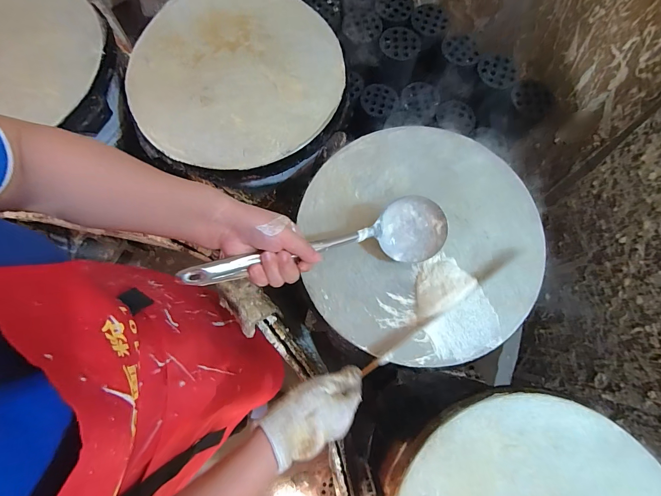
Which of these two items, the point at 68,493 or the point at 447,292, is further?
the point at 447,292

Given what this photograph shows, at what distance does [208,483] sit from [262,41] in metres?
0.675

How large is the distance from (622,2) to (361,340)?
854 millimetres

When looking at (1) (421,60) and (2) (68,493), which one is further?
(1) (421,60)

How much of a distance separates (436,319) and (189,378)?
14.01 inches

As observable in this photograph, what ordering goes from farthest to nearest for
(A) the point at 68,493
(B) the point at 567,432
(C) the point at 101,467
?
1. (B) the point at 567,432
2. (C) the point at 101,467
3. (A) the point at 68,493

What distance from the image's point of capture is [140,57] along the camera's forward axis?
59.9 cm

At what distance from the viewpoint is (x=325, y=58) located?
593 millimetres

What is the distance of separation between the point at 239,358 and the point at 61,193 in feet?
1.343

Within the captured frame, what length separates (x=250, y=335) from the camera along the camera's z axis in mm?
571

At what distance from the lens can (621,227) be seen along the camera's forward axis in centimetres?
90.5

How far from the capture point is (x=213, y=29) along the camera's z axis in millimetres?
614

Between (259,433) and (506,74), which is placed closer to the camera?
(259,433)

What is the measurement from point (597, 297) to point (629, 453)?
0.608m

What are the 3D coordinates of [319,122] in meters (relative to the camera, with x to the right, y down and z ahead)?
(-0.019, -0.216, 0.567)

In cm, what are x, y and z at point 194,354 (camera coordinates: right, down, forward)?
(-19.8, 15.5, 47.9)

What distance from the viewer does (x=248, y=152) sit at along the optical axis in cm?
55.1

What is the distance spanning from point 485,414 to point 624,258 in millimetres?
730

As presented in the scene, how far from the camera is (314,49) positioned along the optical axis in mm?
598

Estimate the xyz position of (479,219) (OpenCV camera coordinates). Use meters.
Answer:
(0.234, -0.044, 0.516)

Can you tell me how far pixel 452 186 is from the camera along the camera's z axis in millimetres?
532

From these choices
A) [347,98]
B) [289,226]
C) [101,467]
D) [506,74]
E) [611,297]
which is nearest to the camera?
[101,467]

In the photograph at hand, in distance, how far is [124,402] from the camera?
258 millimetres
